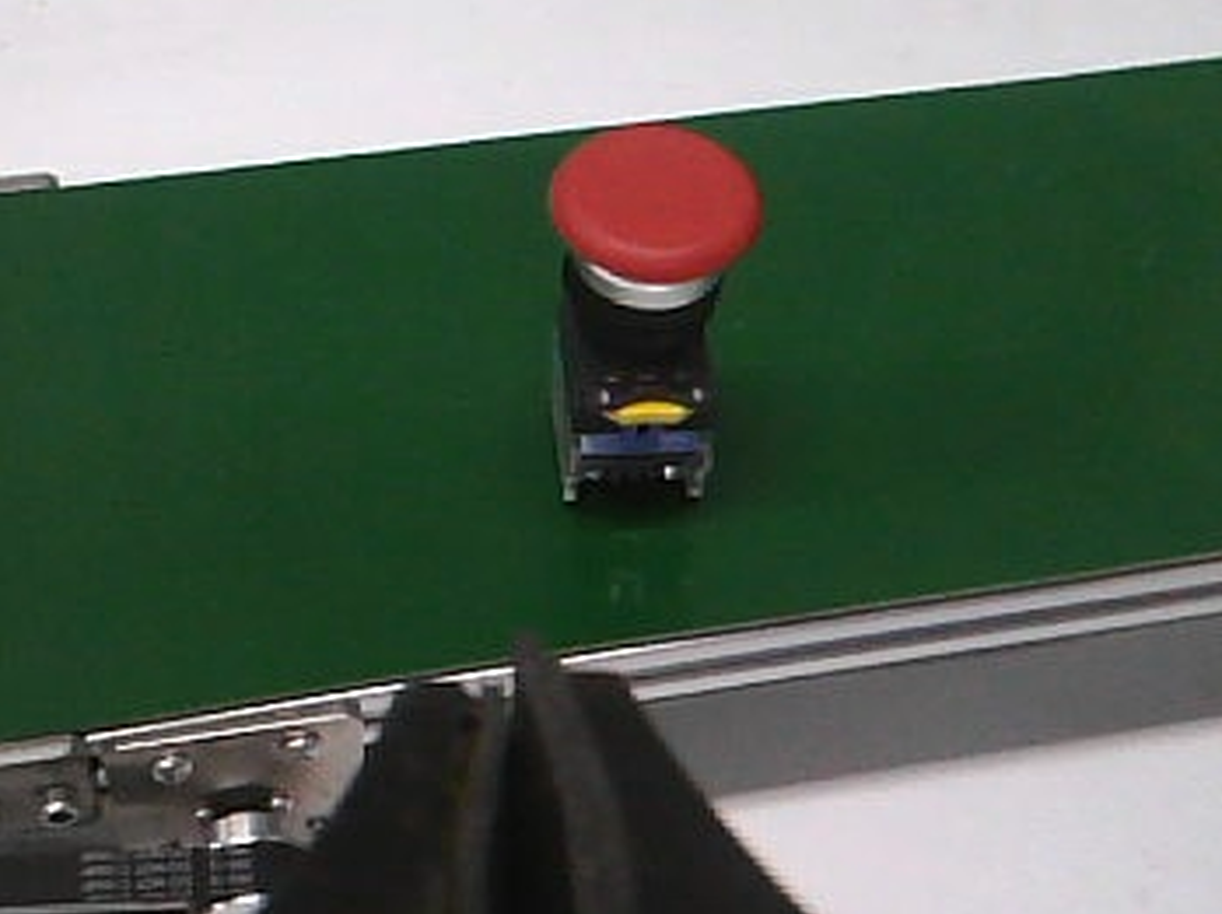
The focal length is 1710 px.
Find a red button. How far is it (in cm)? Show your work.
Position in the image: (656, 208)
Endpoints: (551, 203), (761, 203)
Span in the image = 761 - 551 = 210 px
Actual span: about 3.7 cm
Depth = focal length * actual span / span in the image = 1710 * 3.7 / 210 = 30.1 cm
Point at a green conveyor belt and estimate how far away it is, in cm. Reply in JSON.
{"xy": [82, 457], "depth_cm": 36.4}
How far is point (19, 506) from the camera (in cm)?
35.5
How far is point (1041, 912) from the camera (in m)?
0.38
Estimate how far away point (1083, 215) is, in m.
0.42
